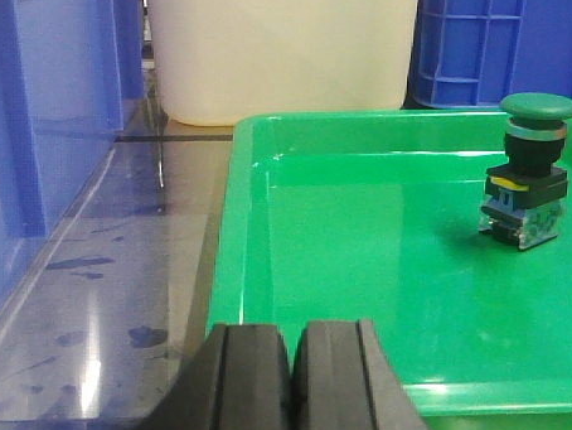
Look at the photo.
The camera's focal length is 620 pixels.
From where the picture was taken, the surface at (504, 391) is about 181mm away.
The image puts the surface at (513, 156) at a depth of 316mm.
Of the surface at (471, 154) and the surface at (68, 299), the one sitting further away is the surface at (471, 154).
Out of the surface at (253, 265) and the surface at (391, 75), closest to the camera is the surface at (253, 265).
The surface at (243, 308) is at a depth of 233mm.
